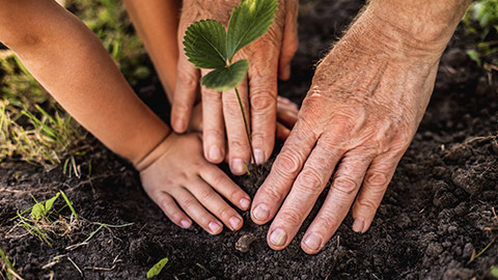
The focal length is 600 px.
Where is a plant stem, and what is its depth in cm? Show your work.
Location: (247, 129)
Opposite edges: (236, 87), (256, 170)
Apparent size = sqrt((256 - 236)^2 + (170 - 87)^2) = 85 px
Actual size ≈ 7.5 cm
Depth = focal length * actual size / apparent size = 600 * 7.5 / 85 = 52.9 cm
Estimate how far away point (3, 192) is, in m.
0.578
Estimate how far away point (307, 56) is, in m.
0.784
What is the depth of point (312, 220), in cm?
55.1
